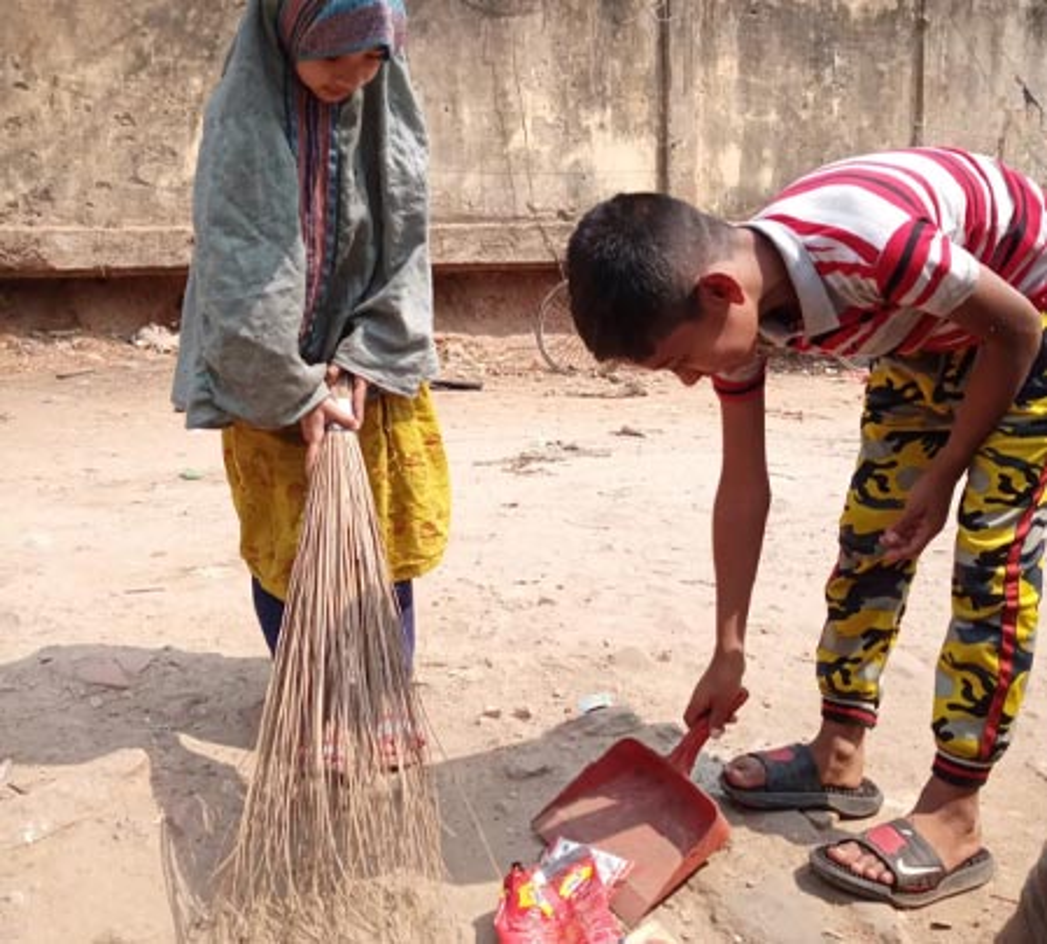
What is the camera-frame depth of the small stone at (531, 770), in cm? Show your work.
Edge pixels: (505, 770), (552, 770)
Physical span parallel to the image plane ≈ 9.3 cm
Span in pixels = 552 - 505 = 47 px
Focal length ≈ 1200 px
Depth = focal length · physical span / span in pixels = 1200 · 9.3 / 47 = 237.4 cm
